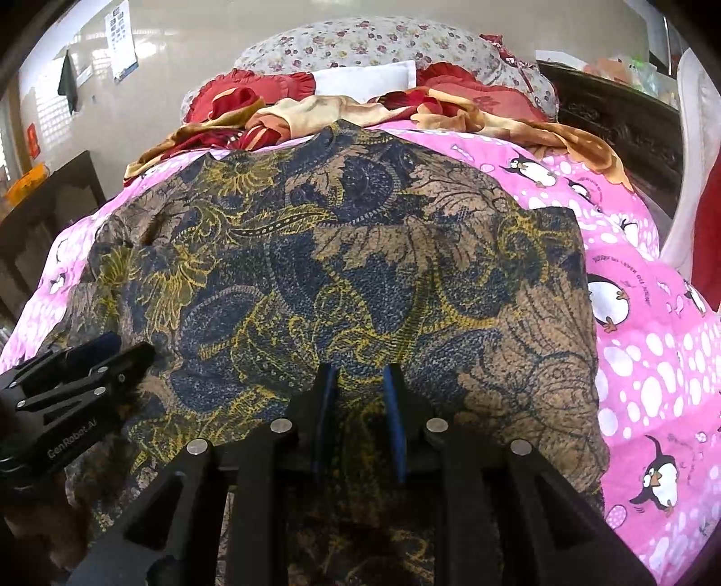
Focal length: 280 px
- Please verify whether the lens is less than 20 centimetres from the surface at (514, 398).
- yes
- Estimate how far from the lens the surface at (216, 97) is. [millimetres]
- Looks like 287 millimetres.
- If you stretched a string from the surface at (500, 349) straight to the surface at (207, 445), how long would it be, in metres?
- Straight line: 0.112 metres.
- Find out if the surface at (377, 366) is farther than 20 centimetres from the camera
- no
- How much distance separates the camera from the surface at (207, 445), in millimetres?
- 64 millimetres, roughly.
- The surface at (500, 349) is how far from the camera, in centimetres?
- Looks like 10.4 centimetres.
